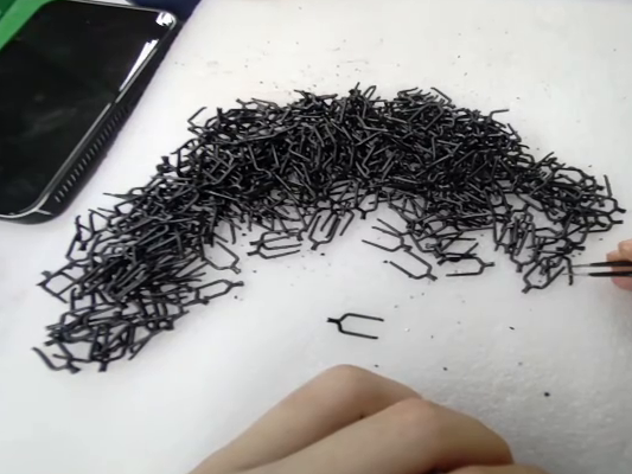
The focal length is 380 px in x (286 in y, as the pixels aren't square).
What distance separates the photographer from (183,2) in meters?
0.235

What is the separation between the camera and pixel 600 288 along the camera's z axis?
115 millimetres

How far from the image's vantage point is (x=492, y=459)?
0.089 metres

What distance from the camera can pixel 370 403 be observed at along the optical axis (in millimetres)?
95

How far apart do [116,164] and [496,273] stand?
0.169 m

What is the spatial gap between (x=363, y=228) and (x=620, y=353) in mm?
111

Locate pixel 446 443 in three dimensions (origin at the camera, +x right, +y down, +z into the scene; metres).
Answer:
(0.030, 0.064, 0.082)

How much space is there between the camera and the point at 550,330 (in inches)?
4.53

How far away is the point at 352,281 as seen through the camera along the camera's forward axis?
142 millimetres

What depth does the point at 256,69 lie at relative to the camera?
7.91 inches

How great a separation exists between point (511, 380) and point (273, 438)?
7.6 cm

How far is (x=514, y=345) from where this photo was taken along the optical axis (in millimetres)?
117

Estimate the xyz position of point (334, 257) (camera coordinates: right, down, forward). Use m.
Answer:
(0.009, 0.011, 0.148)

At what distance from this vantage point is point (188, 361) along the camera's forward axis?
0.478ft

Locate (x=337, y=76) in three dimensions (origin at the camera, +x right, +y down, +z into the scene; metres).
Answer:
(0.013, -0.103, 0.189)
